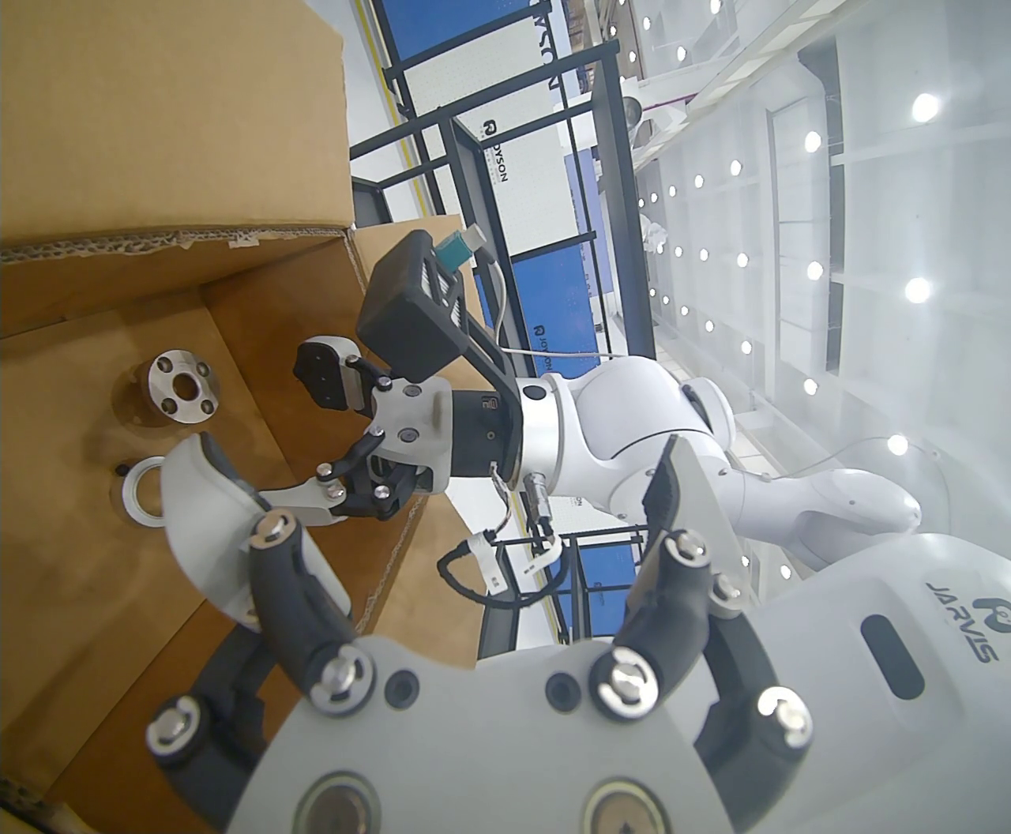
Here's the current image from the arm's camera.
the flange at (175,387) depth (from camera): 0.271 meters
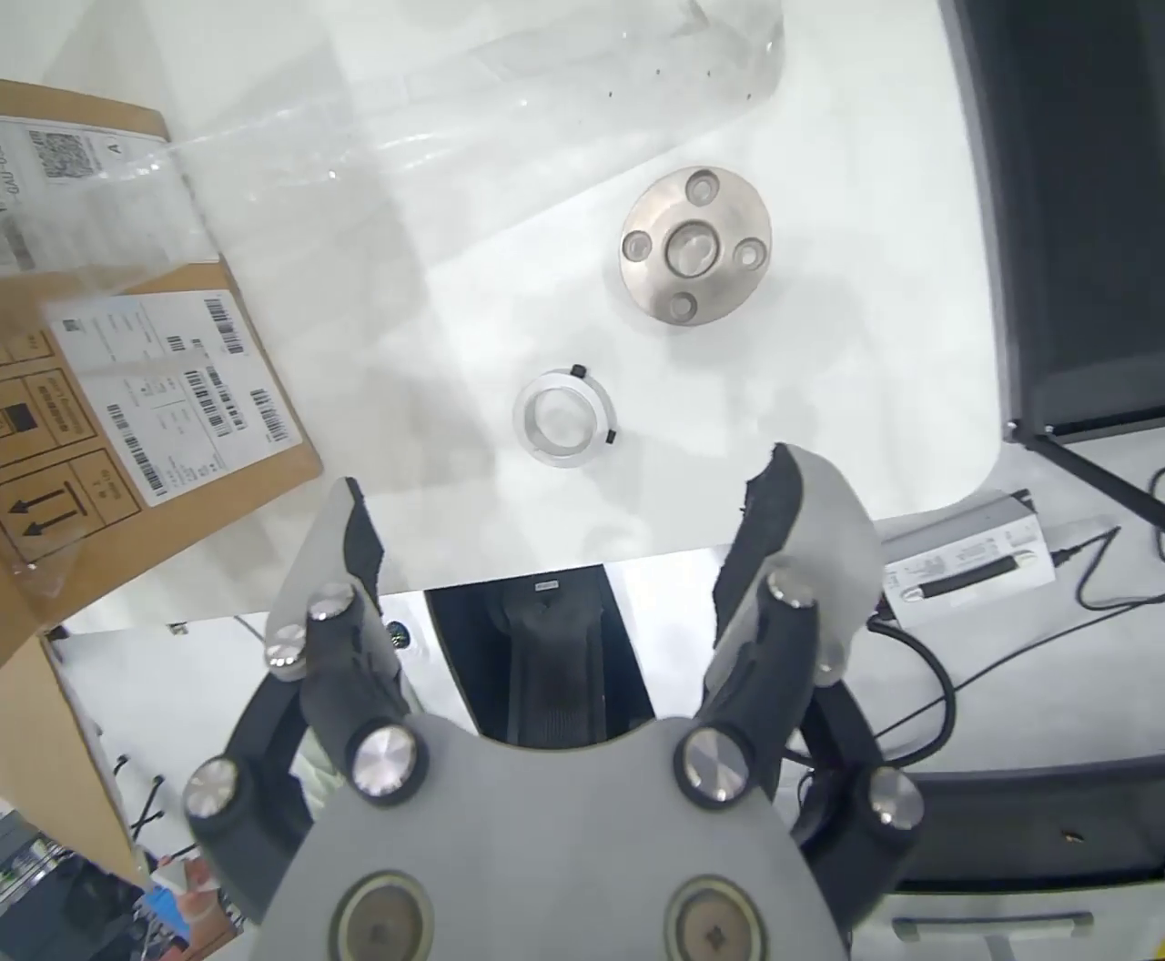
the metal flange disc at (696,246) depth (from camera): 0.163 meters
